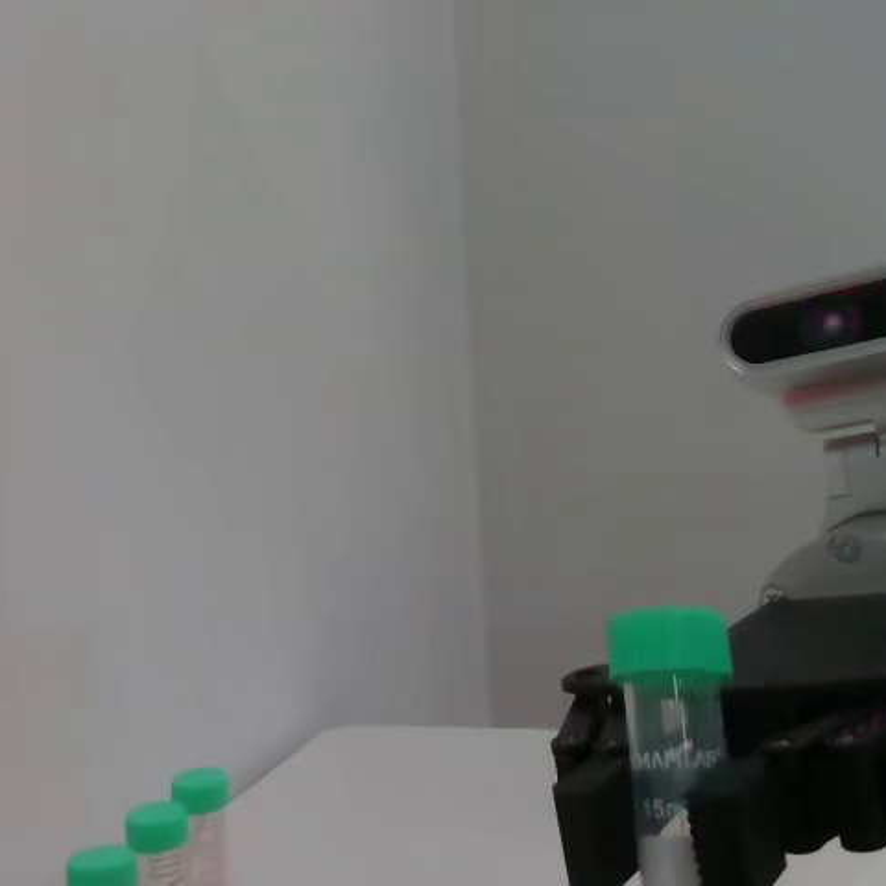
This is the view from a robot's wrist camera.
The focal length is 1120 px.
[INFO] the green cap at [200, 789] aperture needed: 1.0 inches
[INFO] the green cap at [200, 789] camera distance: 19.6 inches
